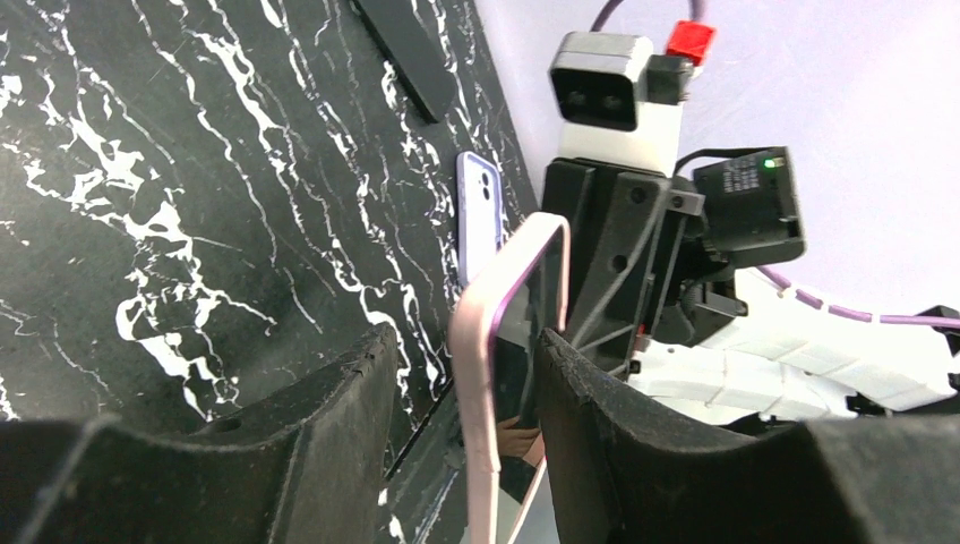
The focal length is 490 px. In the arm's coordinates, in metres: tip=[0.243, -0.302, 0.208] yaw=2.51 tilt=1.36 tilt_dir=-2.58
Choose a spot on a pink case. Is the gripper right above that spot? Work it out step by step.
Pink case: at (491, 289)
Going straight down, the gripper lands at: (463, 335)
Error right in the image ≈ -0.004 m
Error up in the image ≈ 0.012 m
Image right, in the arm's axes = (cos(yaw), sin(yaw)) = (cos(2.51), sin(2.51)) = (-0.807, 0.590)
Image up, in the arm's axes = (-sin(yaw), cos(yaw)) = (-0.590, -0.807)
Move = error right · image right + error up · image up = -0.004 · (-0.807, 0.590) + 0.012 · (-0.590, -0.807) = (-0.004, -0.012) m
Goal = tip + move = (0.243, -0.302) + (-0.004, -0.012) = (0.239, -0.314) m
Length of the move = √((-0.004)² + (-0.012)²) = 0.013 m
Lined up (within 0.02 m)? 0.013 < 0.02, so yes
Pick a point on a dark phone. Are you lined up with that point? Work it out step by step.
Dark phone: at (394, 28)
Going straight down, the gripper lands at: (463, 335)
Error right in the image ≈ 0.159 m (measured parallel to the ground, though from here the point appears left of the landing spot)
Error up in the image ≈ 0.317 m
Image right, in the arm's axes = (cos(yaw), sin(yaw)) = (cos(2.51), sin(2.51)) = (-0.807, 0.590)
Image up, in the arm's axes = (-sin(yaw), cos(yaw)) = (-0.590, -0.807)
Move = error right · image right + error up · image up = 0.159 · (-0.807, 0.590) + 0.317 · (-0.590, -0.807) = (-0.315, -0.162) m
Goal = tip + move = (0.243, -0.302) + (-0.315, -0.162) = (-0.072, -0.464) m
Length of the move = √((-0.315)² + (-0.162)²) = 0.354 m
Lined up (within 0.02 m)? 0.354 ≥ 0.02, so no
